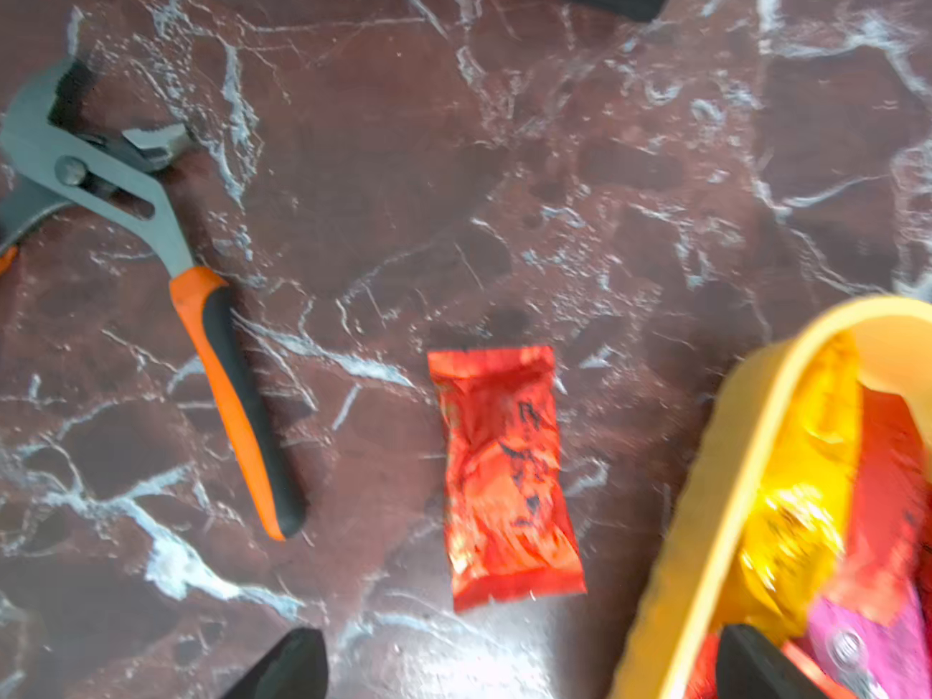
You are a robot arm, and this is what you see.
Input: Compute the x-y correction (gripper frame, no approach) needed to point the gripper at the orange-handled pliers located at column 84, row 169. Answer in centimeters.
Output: 17.5 left, 6.9 up
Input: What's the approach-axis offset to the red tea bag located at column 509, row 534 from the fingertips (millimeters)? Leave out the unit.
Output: 80
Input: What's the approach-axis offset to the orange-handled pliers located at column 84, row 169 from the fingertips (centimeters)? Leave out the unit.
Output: 14.5
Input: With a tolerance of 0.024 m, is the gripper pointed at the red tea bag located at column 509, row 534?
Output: nope
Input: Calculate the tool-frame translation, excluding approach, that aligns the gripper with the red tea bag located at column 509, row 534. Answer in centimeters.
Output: 0.4 left, 5.0 down
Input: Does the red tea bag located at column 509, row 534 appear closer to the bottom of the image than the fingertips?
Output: nope
